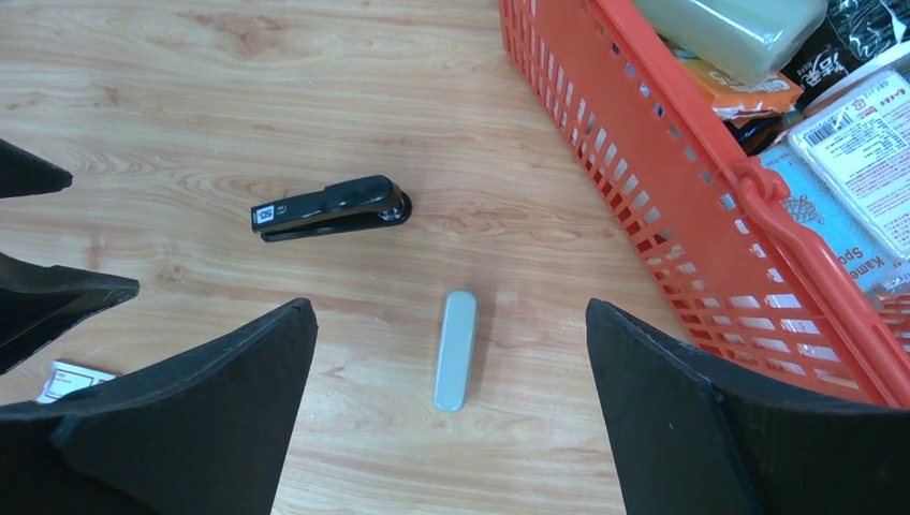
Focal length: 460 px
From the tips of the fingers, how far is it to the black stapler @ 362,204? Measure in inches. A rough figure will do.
11 inches
